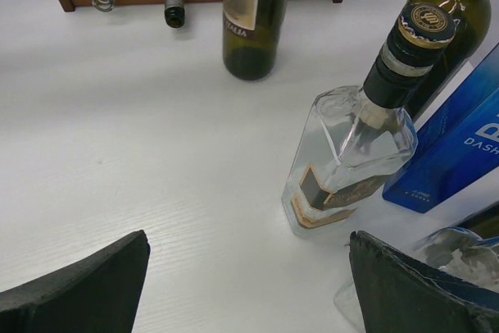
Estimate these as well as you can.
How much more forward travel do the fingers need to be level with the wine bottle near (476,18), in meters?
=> 0.209
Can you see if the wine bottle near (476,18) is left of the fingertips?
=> No.
